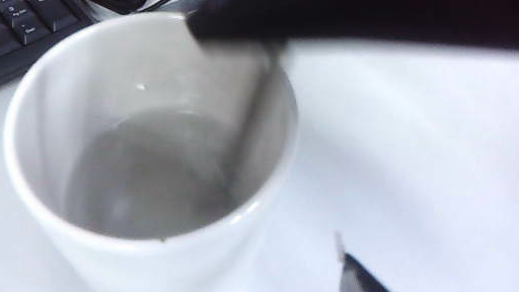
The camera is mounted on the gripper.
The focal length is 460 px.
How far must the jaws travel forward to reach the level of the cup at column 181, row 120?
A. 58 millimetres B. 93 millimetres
B. 93 millimetres

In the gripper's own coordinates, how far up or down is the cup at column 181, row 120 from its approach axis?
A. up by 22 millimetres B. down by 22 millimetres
B. down by 22 millimetres

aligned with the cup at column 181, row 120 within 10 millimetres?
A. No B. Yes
A. No

